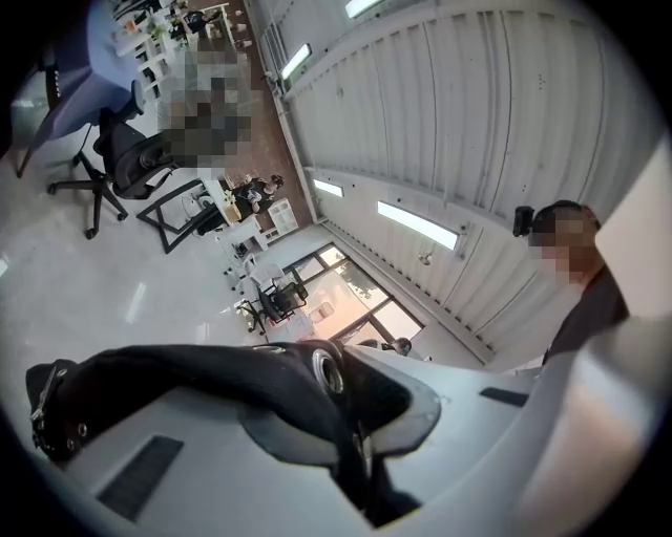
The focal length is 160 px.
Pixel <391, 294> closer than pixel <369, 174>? Nope
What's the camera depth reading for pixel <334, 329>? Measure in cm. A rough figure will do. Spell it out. Three hundred thirty centimetres
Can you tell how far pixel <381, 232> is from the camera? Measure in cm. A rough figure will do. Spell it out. Three hundred twenty-seven centimetres
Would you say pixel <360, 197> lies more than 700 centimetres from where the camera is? Nope
